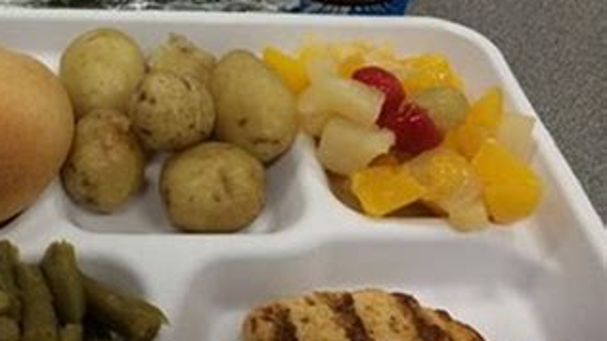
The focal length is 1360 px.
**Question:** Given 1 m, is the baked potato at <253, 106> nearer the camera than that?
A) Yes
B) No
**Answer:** A) Yes

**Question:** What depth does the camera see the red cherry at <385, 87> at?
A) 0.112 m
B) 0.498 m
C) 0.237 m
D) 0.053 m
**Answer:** B) 0.498 m

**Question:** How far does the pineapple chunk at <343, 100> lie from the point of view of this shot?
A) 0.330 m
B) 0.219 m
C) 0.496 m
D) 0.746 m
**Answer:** C) 0.496 m

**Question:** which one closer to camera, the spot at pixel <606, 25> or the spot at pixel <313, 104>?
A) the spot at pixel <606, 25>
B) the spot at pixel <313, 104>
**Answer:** B) the spot at pixel <313, 104>

